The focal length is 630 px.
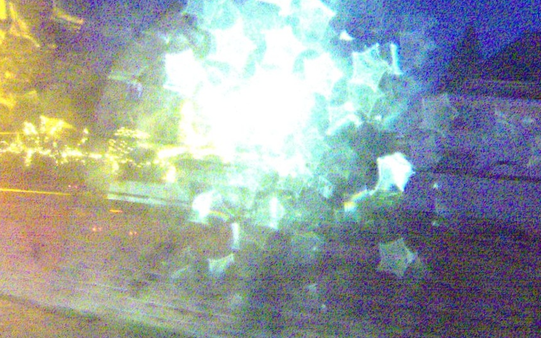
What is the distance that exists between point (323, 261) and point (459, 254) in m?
1.91

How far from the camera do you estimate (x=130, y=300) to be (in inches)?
378

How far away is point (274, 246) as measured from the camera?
928cm

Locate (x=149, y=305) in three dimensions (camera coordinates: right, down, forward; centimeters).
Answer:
(-184, 200, 951)

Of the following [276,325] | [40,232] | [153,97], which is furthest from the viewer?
[153,97]

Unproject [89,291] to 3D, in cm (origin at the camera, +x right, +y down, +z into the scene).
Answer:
(-283, 185, 984)

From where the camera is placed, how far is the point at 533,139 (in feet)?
35.0

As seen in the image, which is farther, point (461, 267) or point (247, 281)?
point (247, 281)

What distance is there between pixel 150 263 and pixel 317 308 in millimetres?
2683

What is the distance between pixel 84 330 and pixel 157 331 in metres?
1.20

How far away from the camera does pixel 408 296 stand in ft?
27.9

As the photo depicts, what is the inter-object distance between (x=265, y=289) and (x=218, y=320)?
819mm

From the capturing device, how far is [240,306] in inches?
359

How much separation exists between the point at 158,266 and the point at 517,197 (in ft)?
19.9

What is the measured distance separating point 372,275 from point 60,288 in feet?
16.2

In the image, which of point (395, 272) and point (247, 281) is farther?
point (247, 281)

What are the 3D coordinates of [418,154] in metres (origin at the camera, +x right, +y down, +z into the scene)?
(2.63, -0.24, 11.13)

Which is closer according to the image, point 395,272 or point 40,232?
point 395,272

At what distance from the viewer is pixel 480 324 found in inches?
322

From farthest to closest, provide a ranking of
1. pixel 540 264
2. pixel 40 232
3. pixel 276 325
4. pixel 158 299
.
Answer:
1. pixel 40 232
2. pixel 158 299
3. pixel 276 325
4. pixel 540 264

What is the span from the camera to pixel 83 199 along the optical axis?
1008cm

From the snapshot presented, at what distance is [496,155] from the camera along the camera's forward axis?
10775mm

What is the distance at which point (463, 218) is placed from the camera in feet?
35.1
